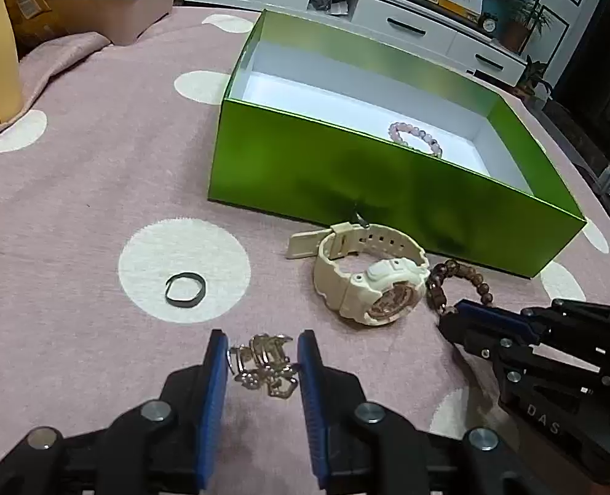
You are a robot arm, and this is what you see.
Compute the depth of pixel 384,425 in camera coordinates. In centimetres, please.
7.7 centimetres
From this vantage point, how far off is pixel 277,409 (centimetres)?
16.4 centimetres
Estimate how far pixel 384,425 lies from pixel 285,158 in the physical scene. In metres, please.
0.160 metres
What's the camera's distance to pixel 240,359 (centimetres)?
11.8 centimetres
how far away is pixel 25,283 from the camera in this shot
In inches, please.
6.2 inches
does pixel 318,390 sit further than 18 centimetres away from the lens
No
